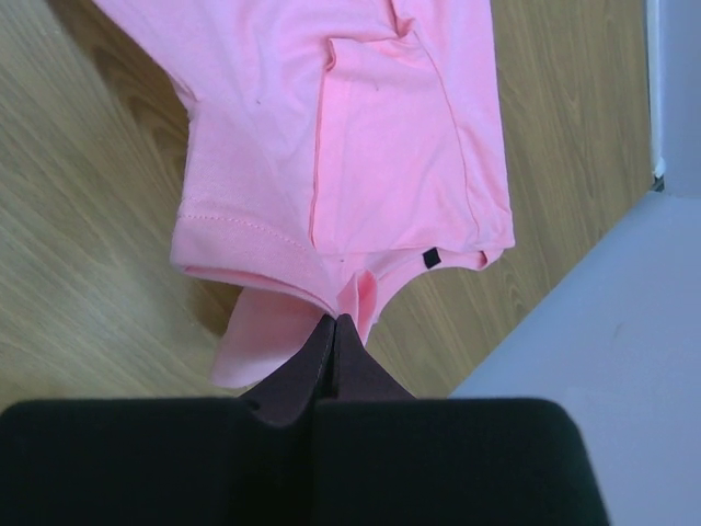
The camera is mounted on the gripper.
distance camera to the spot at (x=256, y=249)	14.7 cm
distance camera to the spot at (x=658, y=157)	61.2 cm
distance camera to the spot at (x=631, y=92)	52.1 cm
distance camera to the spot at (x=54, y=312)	26.7 cm
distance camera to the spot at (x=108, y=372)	29.6 cm
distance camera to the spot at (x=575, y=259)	56.8 cm
